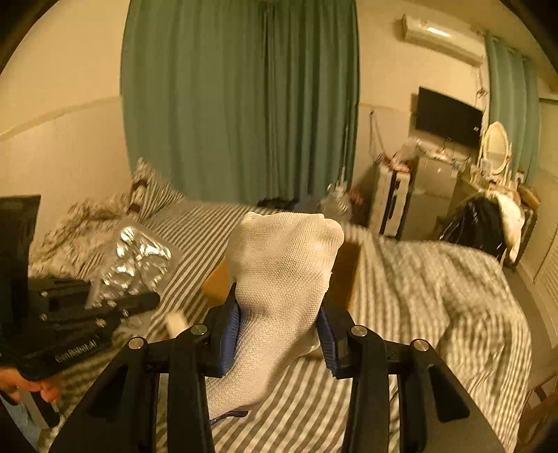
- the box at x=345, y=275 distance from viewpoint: 40 centimetres.
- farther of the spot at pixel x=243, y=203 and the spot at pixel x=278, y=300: The spot at pixel x=243, y=203.
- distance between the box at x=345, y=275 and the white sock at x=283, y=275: 34 centimetres.
